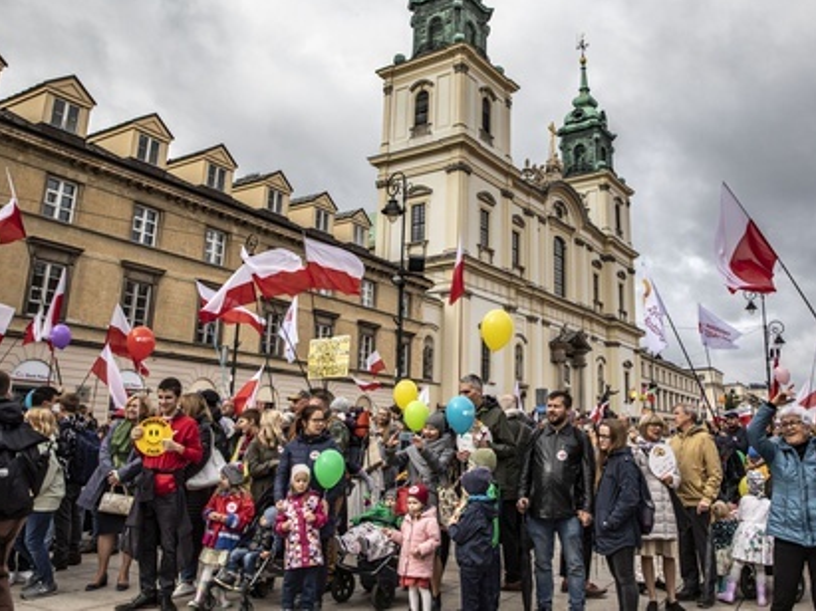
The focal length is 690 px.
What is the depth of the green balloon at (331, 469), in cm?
659.8
